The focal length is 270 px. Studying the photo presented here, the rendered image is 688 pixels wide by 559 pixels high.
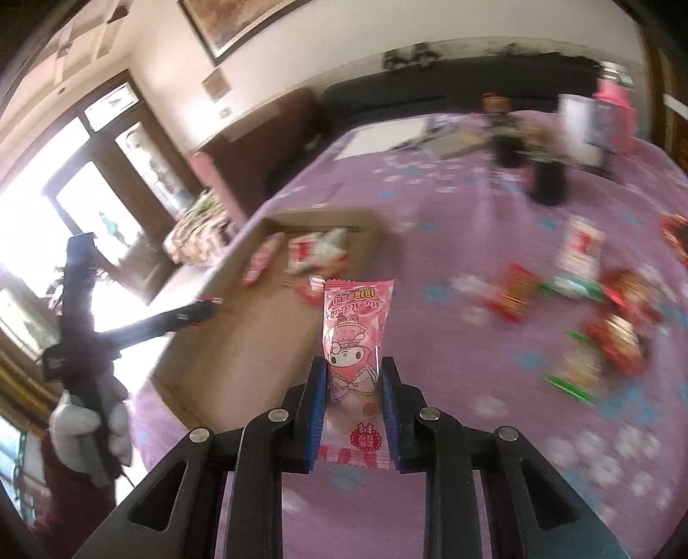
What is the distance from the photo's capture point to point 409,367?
0.665 ft

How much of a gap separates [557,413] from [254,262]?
1.240 feet

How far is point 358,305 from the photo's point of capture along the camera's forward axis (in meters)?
0.140

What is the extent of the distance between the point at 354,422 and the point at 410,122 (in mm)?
661

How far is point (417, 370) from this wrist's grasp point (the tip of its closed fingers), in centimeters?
8.9

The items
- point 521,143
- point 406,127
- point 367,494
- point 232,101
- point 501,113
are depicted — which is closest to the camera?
point 367,494

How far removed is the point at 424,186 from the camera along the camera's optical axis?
13.72 inches

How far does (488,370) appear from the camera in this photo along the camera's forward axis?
0.175 m

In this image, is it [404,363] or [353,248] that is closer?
[404,363]

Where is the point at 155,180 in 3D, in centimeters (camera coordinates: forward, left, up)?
(227.5, 230.7, 136.1)

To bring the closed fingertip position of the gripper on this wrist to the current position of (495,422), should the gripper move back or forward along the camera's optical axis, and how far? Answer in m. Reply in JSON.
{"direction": "forward", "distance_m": 0.021}

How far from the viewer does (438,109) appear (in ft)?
3.573

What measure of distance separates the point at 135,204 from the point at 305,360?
3223 mm

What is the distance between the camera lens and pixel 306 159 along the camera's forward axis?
4.452 ft

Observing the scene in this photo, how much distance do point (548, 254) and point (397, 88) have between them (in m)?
1.440

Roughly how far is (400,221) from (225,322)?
0.842 feet

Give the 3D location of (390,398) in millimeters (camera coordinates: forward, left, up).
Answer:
(88, -14, -36)

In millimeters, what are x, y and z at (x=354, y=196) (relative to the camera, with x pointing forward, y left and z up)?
(398, -6, 156)

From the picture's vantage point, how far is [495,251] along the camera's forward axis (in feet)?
0.771

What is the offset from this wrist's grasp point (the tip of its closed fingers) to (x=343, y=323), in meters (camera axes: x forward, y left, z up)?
(0.005, 0.005, 0.023)

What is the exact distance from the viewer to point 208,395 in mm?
253

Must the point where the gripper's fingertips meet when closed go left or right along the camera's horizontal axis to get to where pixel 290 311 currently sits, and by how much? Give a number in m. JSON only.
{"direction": "left", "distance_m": 0.067}

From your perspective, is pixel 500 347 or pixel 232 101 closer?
pixel 500 347

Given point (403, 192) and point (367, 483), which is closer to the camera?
point (367, 483)

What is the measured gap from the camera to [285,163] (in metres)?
1.421

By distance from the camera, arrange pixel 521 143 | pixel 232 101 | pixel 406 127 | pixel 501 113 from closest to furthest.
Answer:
pixel 521 143 < pixel 501 113 < pixel 406 127 < pixel 232 101

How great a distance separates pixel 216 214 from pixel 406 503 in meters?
2.140
